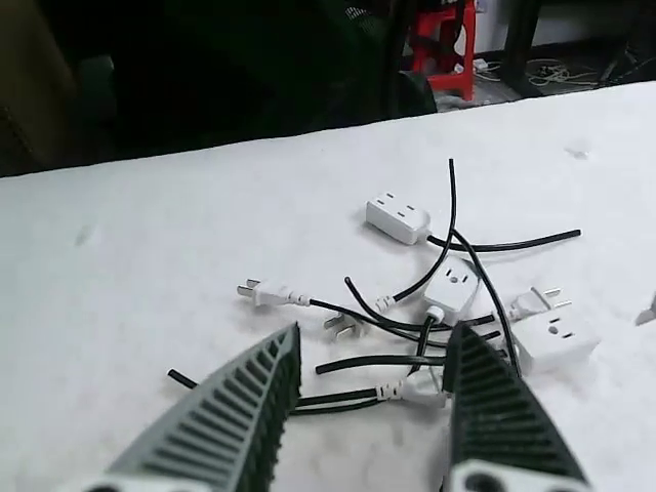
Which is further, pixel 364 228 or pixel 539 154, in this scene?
pixel 539 154

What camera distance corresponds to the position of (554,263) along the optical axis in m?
0.346

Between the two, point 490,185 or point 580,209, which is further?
point 490,185

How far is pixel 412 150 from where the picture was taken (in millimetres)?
471

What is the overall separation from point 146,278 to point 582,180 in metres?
0.384

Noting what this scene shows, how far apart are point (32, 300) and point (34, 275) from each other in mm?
28

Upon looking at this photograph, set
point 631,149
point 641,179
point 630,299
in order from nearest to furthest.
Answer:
point 630,299
point 641,179
point 631,149

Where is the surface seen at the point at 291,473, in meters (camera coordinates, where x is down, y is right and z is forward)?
(0.119, -0.020, 0.244)

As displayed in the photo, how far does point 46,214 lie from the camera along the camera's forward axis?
0.418 meters

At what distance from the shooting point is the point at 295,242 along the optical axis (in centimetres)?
37.6

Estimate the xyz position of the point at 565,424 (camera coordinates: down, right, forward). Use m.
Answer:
(0.098, 0.130, 0.256)

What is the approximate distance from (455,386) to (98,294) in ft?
1.031

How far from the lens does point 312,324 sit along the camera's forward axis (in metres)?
0.315

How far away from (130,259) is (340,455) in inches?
8.98

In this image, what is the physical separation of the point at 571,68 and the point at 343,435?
2347 mm

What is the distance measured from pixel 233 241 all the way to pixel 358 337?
140 mm

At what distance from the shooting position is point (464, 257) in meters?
0.354

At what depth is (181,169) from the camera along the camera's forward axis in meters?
0.464

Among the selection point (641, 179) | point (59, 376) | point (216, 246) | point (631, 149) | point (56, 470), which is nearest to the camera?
point (56, 470)

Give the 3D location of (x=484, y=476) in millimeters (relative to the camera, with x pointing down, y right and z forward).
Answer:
(37, 25, 74)

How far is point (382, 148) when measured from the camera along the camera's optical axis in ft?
1.563

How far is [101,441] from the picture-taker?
10.32 inches

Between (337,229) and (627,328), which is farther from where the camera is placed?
(337,229)
